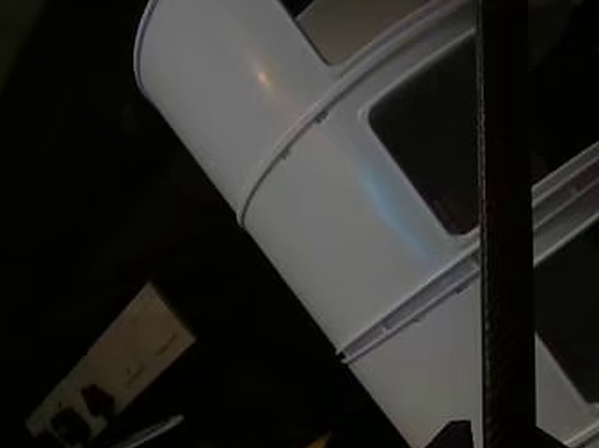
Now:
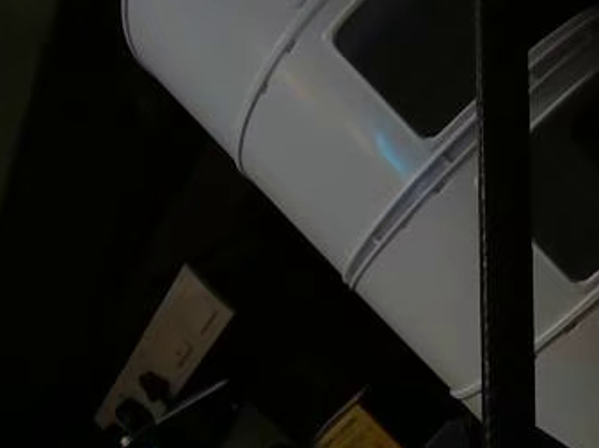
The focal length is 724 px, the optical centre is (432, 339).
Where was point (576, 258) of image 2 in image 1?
[591, 378]
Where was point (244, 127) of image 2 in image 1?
[255, 186]
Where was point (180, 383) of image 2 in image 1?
[126, 401]
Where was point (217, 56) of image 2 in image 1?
[237, 111]
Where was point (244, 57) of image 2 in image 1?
[267, 119]
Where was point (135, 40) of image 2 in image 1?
[144, 74]
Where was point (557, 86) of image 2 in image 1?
[594, 200]
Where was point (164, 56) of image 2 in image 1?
[175, 97]
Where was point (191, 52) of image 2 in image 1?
[207, 101]
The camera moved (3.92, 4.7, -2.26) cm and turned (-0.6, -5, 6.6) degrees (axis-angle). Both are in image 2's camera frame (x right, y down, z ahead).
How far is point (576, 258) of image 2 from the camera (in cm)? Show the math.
Same point in image 1: (591, 378)
Lens distortion: small
With the camera's turn undone = (591, 378) rotated by (0.6, 5, -6.6) degrees = (662, 349)
Parallax in y = 349 - 258 = 91 px
Pixels from centre = 349 - 339 = 10 px
Depth = (focal length · move down - pixels from centre · move ahead) / parallax = (724 · 4.7 - 10 · (-2.26)) / 91 = (3402.8 - (-22.6)) / 91 = 3425.4 / 91 = 37.6 cm
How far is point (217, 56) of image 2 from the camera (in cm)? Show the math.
Same point in image 1: (237, 111)
Lens distortion: small
With the camera's turn undone = (237, 111) rotated by (0.6, 5, -6.6) degrees = (278, 127)
Parallax in y = 127 - 56 = 71 px
Pixels from centre = 127 - 339 = -212 px
Depth = (focal length · move down - pixels from centre · move ahead) / parallax = (724 · 4.7 - (-212) · (-2.26)) / 71 = (3402.8 - 479.12) / 71 = 2923.68 / 71 = 41.2 cm
